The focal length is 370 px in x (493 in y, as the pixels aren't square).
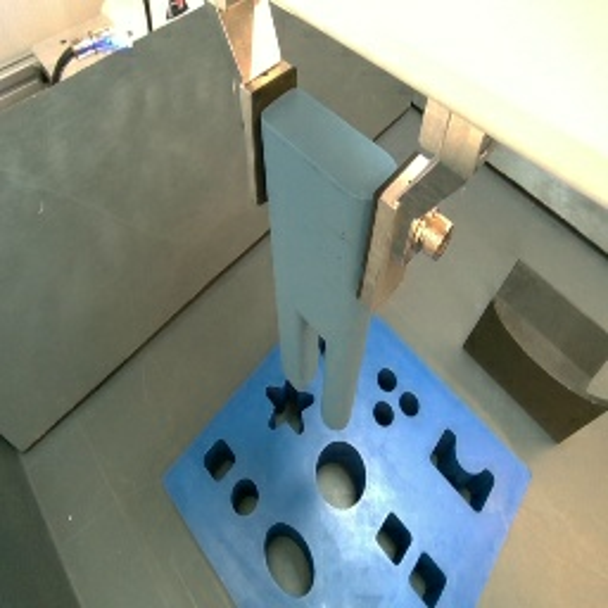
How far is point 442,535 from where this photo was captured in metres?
0.301

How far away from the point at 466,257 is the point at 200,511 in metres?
0.395

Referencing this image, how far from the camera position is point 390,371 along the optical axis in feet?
1.189

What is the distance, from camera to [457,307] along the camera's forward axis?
0.454 meters

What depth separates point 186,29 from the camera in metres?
0.389

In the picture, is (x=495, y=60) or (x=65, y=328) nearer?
(x=495, y=60)

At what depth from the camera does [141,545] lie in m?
0.336

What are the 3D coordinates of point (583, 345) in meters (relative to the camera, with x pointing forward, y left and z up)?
(0.362, -0.281, -0.029)

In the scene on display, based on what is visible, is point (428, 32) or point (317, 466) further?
point (317, 466)

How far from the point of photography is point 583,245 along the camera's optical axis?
1.647ft

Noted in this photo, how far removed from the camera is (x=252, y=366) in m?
0.412

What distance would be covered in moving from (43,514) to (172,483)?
13.9 cm

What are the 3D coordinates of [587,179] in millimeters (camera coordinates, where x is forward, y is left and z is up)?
(64, -51, 17)

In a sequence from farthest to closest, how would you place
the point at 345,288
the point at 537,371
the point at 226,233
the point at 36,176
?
the point at 226,233
the point at 537,371
the point at 36,176
the point at 345,288

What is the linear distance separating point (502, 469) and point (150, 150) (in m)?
0.412

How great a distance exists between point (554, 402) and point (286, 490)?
27.3cm

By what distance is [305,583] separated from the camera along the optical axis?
0.322 metres

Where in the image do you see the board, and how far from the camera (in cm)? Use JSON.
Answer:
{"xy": [452, 523], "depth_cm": 30.5}
